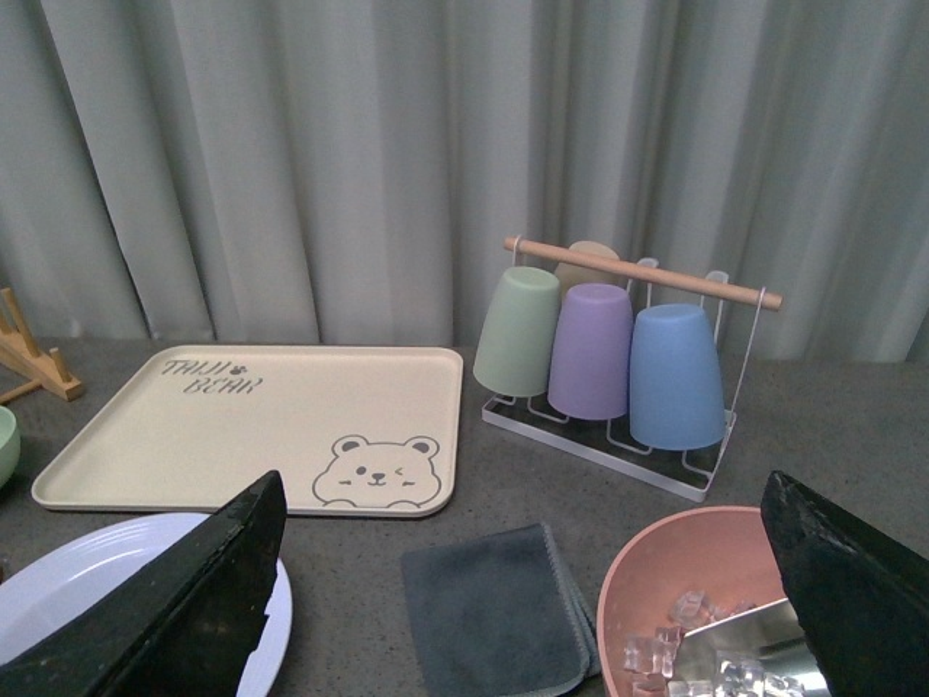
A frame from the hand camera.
### Tell me the sideways distance I'd have to cover to line up with the plate @ 44,596. Roughly is fine.
30 cm left

### In gripper-forward terms, how far away is the plate @ 44,596 from the tips? Roughly is fine.
18 cm

### To center the gripper's aim on the plate @ 44,596, which vertical direction in the camera picture?
down

